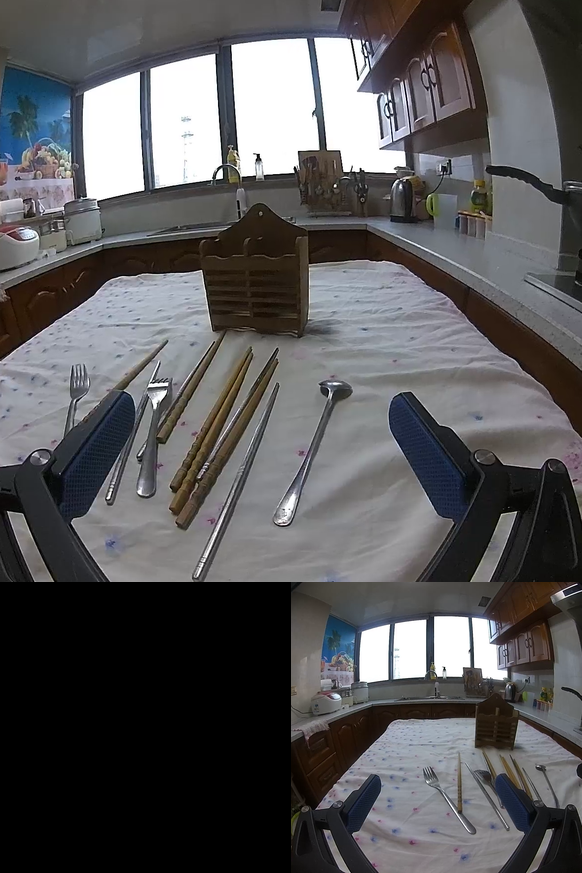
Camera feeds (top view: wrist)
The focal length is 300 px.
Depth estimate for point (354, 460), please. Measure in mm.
It's roughly 208 mm from the lens.
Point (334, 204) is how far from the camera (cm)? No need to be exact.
180 cm.
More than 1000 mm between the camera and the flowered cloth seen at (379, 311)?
No.
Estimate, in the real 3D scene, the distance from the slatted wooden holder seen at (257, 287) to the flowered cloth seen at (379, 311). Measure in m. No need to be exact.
My estimate is 0.21 m.
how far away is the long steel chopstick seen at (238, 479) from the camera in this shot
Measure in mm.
Close to 194 mm.
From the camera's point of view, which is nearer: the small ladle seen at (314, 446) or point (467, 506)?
I'd say point (467, 506).
